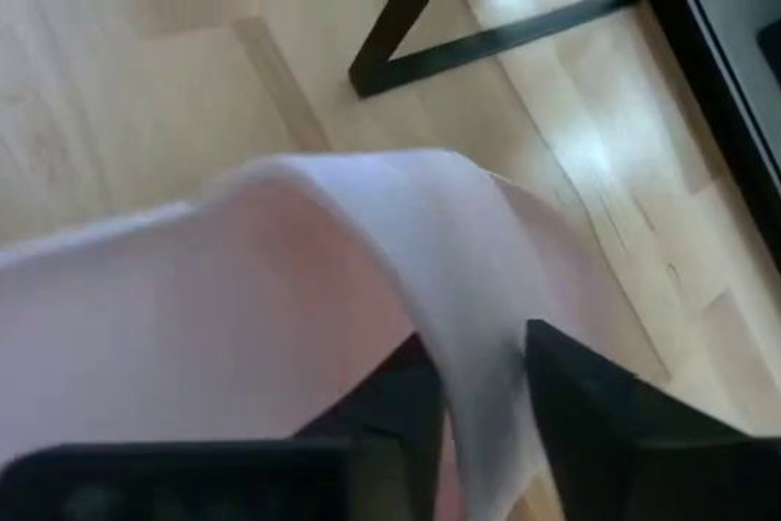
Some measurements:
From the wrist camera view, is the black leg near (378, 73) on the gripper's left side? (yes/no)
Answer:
Yes
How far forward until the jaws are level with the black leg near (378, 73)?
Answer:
Approx. 11cm
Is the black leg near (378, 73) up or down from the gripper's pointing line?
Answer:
Up
